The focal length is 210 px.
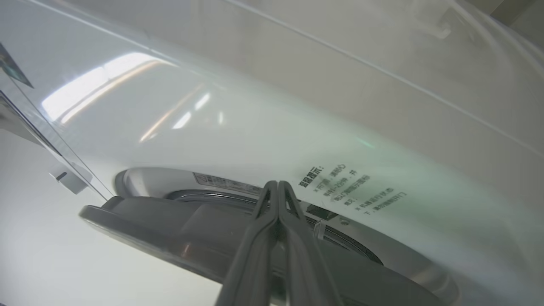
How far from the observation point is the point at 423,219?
0.414 feet

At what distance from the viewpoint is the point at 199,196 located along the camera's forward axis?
0.783ft
